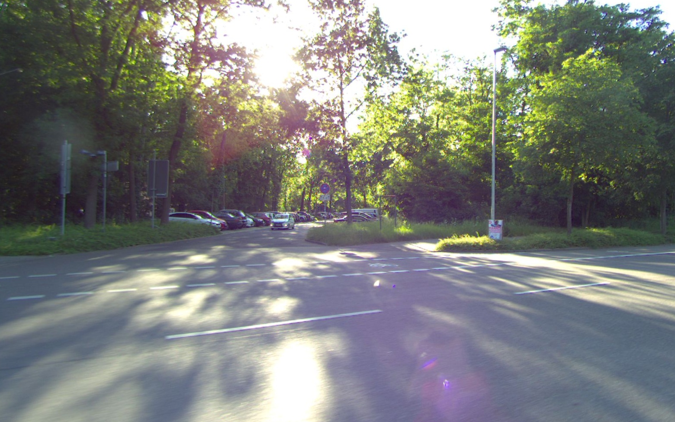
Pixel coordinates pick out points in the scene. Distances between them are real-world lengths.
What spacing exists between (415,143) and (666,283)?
31.1m

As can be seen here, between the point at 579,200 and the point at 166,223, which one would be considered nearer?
the point at 166,223

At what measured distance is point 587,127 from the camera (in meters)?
18.3

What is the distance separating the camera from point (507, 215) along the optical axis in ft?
104

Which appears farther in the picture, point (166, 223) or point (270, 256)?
point (166, 223)

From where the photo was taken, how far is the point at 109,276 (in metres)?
9.16

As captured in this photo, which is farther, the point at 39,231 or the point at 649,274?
the point at 39,231

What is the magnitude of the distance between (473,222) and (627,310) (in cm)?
2158

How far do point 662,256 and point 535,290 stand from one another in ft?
32.6

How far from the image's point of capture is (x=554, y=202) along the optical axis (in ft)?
105

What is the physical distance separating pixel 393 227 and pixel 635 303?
16326 millimetres

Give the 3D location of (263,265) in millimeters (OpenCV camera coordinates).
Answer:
(-1905, 1355, 11049)

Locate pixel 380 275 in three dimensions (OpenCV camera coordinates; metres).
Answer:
(0.97, 1.37, 9.42)

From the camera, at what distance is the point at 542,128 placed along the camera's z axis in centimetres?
1868

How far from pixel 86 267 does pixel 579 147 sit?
19400 millimetres

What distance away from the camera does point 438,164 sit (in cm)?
3416

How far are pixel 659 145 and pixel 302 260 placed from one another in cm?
2242

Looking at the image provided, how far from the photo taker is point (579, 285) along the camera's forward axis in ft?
27.2

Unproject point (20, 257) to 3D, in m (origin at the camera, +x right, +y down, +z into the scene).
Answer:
(-9.63, 1.36, 13.24)

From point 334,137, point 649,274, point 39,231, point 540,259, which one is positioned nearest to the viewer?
point 649,274

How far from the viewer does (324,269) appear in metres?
10.4

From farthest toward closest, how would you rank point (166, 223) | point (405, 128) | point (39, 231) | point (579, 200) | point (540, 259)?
point (405, 128), point (579, 200), point (166, 223), point (39, 231), point (540, 259)

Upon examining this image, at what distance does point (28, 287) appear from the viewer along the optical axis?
7.72 metres
